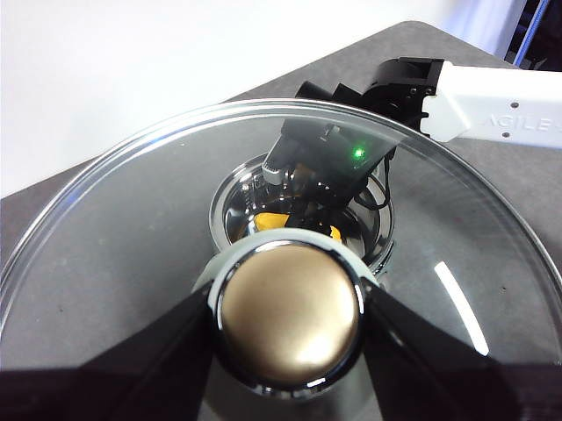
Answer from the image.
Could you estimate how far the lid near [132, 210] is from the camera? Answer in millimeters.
588
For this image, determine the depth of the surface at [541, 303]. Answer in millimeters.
211
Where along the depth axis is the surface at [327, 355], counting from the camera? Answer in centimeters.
10
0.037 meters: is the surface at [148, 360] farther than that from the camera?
yes
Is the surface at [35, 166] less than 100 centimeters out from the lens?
yes
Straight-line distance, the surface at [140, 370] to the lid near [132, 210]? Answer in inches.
22
